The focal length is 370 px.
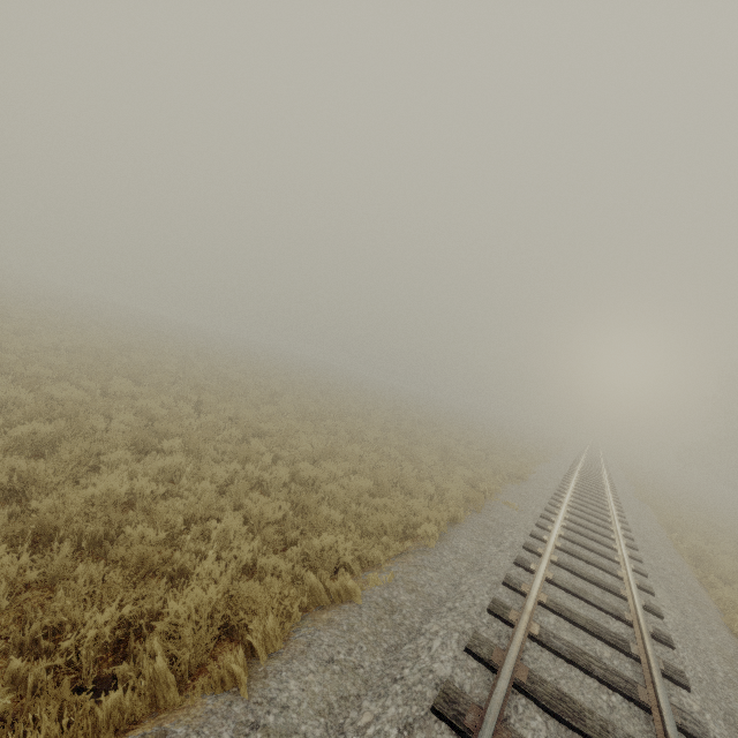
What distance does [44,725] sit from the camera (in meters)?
2.48

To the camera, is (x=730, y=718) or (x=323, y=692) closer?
(x=323, y=692)

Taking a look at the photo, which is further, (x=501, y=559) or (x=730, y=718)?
(x=501, y=559)

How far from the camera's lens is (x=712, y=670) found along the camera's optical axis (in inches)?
230

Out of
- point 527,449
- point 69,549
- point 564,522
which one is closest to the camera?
point 69,549

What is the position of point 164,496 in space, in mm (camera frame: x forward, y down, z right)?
(6812, 2352, -3779)

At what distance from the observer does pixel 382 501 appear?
8555mm

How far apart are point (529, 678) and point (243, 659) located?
10.3 feet

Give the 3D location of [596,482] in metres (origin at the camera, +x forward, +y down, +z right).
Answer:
(20.92, 6.44, 12.91)

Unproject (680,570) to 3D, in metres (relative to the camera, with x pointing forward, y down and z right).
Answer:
(10.44, 5.69, 8.82)

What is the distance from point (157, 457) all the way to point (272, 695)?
19.0 ft

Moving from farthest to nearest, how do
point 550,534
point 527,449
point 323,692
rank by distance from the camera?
point 527,449 → point 550,534 → point 323,692

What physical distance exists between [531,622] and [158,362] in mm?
16675

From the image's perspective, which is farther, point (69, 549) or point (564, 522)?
point (564, 522)

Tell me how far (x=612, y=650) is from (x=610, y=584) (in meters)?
2.56

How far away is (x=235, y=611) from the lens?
443cm

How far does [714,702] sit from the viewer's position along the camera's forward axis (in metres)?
4.88

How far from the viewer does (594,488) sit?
18.5 meters

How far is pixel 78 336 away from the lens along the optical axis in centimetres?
1784

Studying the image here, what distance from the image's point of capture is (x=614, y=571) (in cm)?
816

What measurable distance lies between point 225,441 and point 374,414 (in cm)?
1197

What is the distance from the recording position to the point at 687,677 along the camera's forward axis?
205 inches

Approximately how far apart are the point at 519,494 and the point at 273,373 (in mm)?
19185
